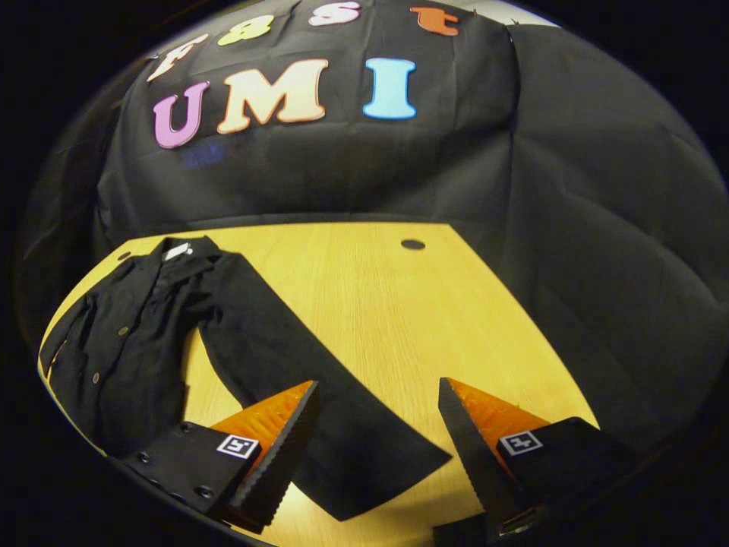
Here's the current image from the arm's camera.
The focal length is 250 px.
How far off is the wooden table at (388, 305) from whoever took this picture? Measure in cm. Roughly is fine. The wooden table at (388, 305) sits about 34 cm away.
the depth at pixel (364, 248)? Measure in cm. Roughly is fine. It's about 49 cm away.
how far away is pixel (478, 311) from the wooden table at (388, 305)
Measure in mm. Somewhere around 131 mm.
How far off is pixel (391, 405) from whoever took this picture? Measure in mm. Roughly 205 mm.
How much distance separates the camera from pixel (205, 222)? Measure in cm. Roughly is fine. Its depth is about 79 cm.
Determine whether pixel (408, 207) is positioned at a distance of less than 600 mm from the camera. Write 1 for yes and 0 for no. 0
